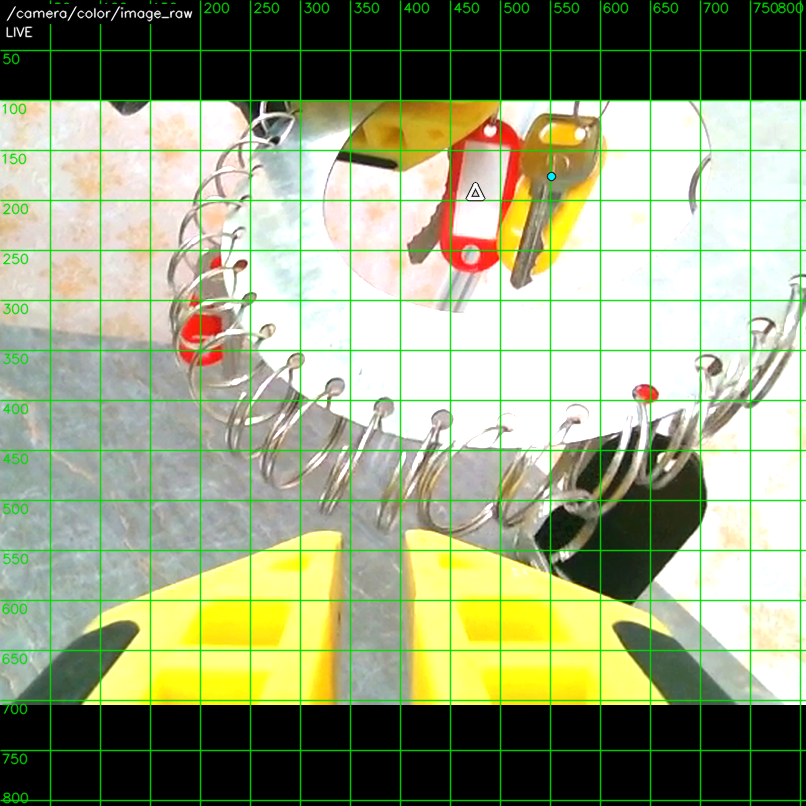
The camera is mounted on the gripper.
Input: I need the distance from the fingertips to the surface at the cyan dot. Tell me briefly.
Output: 4.8 in, roughly.
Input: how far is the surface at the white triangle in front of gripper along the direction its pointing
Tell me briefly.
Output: Estimated 4.6 in.
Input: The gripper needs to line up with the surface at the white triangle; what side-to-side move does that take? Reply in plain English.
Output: Roughly 1.2 in to the right for the surface at the white triangle.
